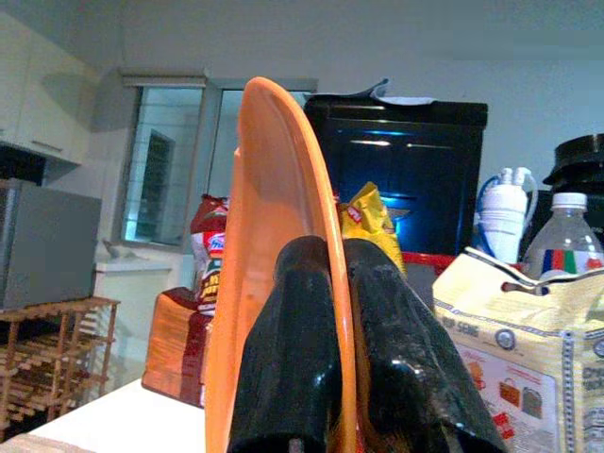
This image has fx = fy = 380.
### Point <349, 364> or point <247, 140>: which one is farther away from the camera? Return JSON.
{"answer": "point <247, 140>"}

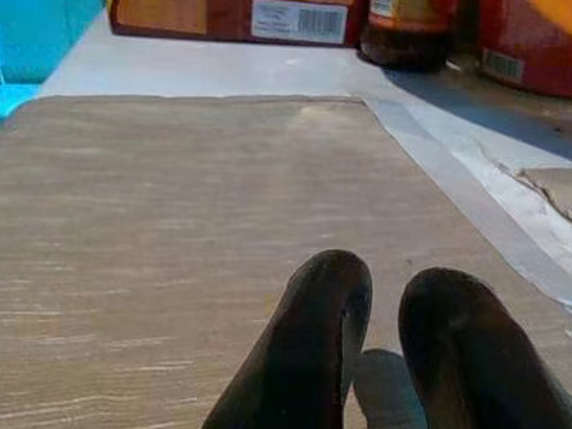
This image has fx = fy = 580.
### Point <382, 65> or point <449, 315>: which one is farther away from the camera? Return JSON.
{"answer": "point <382, 65>"}

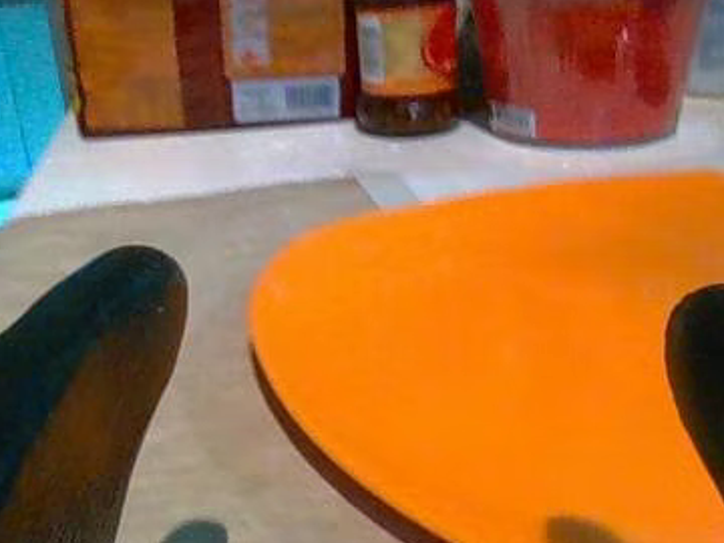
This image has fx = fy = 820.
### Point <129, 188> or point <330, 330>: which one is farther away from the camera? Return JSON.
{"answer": "point <129, 188>"}

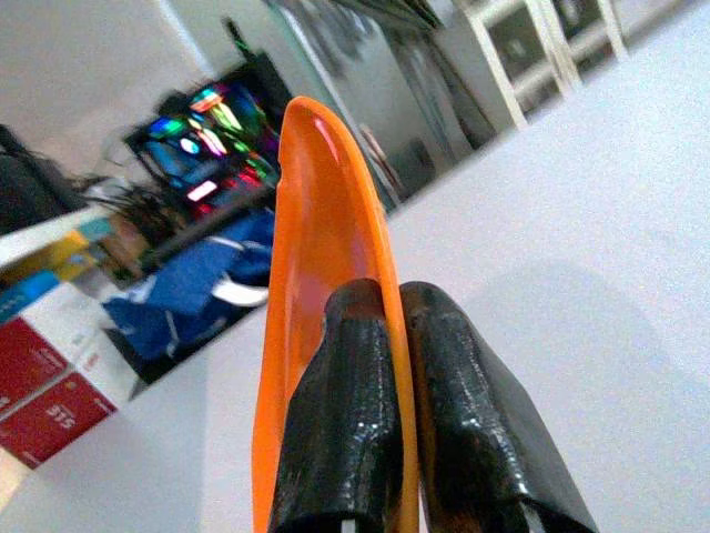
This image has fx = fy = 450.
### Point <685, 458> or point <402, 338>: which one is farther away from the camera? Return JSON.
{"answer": "point <685, 458>"}

